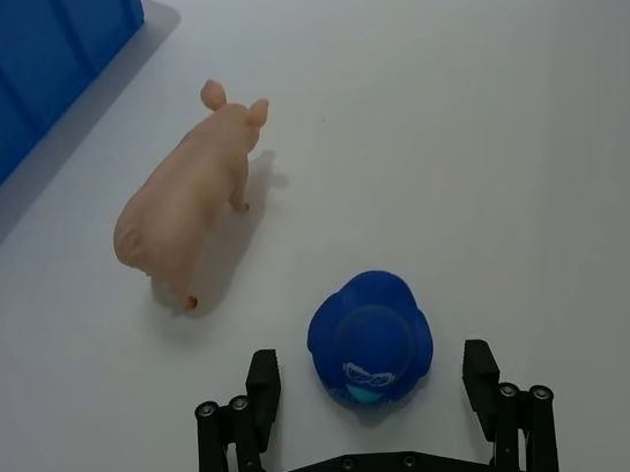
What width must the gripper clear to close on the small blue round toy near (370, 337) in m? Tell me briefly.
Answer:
Approximately 0.047 m.
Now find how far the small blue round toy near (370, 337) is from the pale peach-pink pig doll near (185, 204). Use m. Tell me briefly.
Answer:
Looks like 0.080 m.
